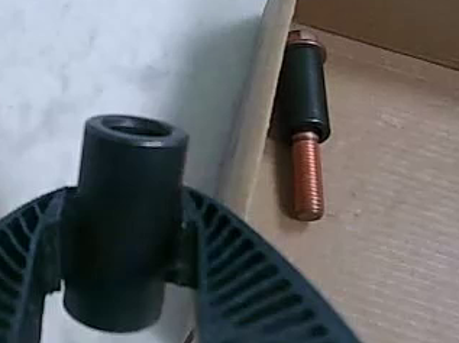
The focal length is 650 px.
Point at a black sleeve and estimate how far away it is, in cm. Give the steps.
Location: (129, 178)
Opposite edges: (122, 333), (124, 115)
Span in the image = √((124 - 122)² + (333 - 115)²) = 218 px
Actual span ≈ 4.2 cm
Depth = focal length · actual span / span in the image = 650 · 4.2 / 218 = 12.5 cm
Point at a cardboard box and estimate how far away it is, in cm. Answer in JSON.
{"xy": [427, 32], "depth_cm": 26.0}
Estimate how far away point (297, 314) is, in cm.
9.4
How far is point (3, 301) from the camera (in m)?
0.096
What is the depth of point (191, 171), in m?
0.238
